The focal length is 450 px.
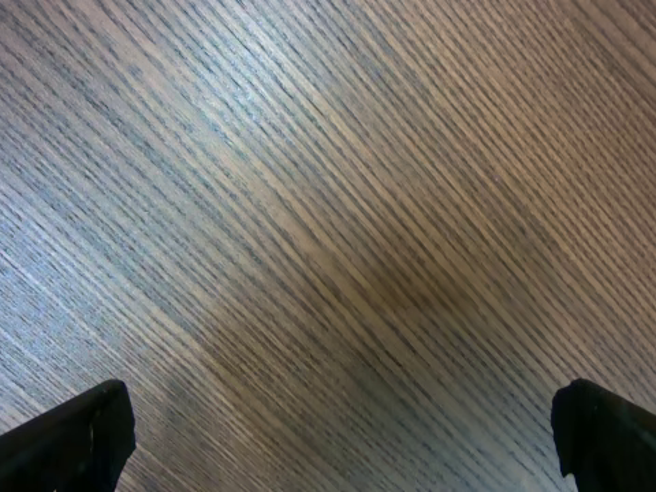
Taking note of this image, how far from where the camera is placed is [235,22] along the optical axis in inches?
4.55

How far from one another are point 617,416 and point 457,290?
2.04 inches

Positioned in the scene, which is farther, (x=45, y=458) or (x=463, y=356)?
(x=463, y=356)

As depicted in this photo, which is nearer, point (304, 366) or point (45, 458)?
point (45, 458)

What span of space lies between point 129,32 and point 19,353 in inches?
3.57

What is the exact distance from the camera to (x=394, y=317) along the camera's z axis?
12.2 cm

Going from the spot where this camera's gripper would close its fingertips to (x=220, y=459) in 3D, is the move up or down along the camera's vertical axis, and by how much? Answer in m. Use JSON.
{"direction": "down", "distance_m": 0.026}

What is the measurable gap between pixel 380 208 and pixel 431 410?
59mm

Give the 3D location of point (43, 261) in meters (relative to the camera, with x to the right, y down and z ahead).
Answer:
(-0.076, 0.004, 0.122)

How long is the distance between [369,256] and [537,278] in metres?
0.047

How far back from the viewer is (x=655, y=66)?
0.376ft

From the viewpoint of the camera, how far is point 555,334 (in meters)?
0.122

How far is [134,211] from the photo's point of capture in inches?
4.74

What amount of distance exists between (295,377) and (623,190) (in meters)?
0.105

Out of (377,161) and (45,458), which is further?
(377,161)

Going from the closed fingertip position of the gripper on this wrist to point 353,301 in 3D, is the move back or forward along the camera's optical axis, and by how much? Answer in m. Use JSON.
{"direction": "forward", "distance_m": 0.027}

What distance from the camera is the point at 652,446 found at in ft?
0.216

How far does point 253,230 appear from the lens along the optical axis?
0.120 meters

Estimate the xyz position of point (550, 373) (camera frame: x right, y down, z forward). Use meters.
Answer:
(0.063, 0.036, 0.123)

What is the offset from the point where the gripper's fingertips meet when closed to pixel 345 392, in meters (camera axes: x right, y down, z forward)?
(0.001, 0.007, 0.029)

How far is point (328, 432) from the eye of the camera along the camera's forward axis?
125 millimetres

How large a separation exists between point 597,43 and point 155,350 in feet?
0.479

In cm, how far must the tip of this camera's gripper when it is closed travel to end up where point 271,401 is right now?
3.7

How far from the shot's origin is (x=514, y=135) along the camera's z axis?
0.117 meters

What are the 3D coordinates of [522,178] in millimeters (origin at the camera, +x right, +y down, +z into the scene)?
(53, -18, 118)
